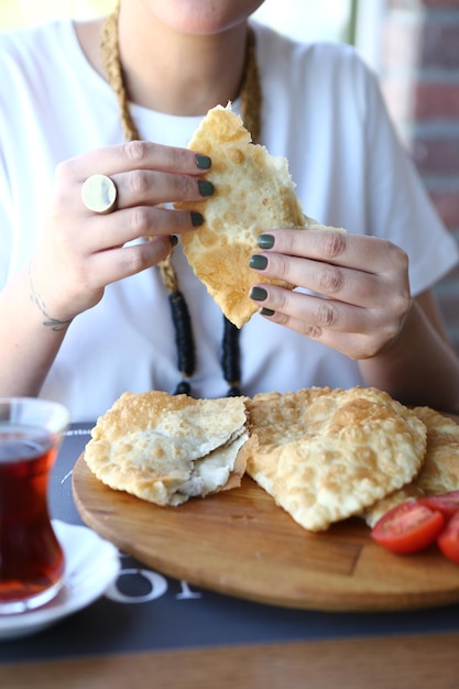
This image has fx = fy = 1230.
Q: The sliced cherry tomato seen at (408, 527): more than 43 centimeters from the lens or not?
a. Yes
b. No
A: a.
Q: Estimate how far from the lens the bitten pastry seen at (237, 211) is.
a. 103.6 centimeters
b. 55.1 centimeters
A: a.
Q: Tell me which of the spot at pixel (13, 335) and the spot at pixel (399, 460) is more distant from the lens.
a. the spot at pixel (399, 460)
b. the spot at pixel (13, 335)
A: b.
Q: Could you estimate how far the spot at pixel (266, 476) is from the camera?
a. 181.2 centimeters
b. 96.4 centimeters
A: b.
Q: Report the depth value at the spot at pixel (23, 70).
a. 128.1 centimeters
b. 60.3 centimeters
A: a.
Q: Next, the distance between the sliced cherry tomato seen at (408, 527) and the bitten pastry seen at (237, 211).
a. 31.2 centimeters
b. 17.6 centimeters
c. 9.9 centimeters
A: a.
